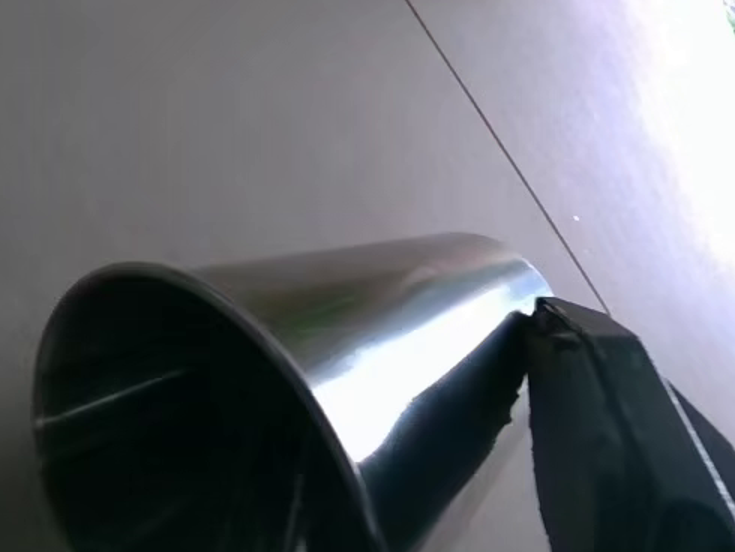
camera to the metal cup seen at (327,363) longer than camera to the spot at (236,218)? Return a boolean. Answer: false
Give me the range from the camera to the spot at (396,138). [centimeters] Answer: about 17.6 cm
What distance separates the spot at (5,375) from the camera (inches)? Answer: about 3.8 in
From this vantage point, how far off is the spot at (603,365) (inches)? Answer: about 2.6 in
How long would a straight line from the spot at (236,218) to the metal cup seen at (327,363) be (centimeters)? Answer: about 7.6 cm
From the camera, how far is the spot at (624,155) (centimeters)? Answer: about 27.4 cm
